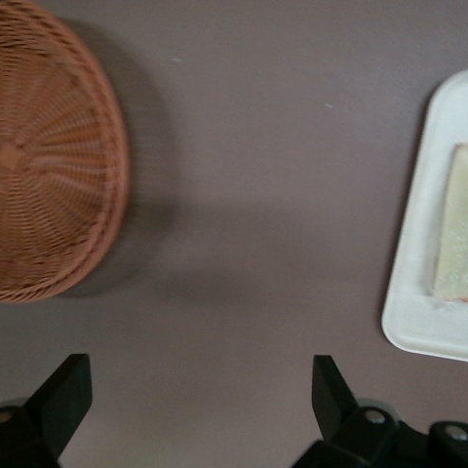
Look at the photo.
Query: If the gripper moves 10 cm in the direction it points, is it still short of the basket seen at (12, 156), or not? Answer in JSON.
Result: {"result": true}
